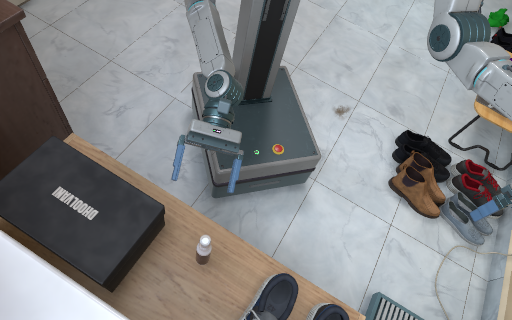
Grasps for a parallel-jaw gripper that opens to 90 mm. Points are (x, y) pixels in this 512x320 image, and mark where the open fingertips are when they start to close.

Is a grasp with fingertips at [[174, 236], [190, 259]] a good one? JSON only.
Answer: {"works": false, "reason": "misses"}

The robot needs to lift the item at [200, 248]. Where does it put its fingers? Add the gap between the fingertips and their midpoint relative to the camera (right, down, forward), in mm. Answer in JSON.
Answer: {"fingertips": [[193, 245], [215, 248]], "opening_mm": 47, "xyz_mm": [-109, 186, 762]}

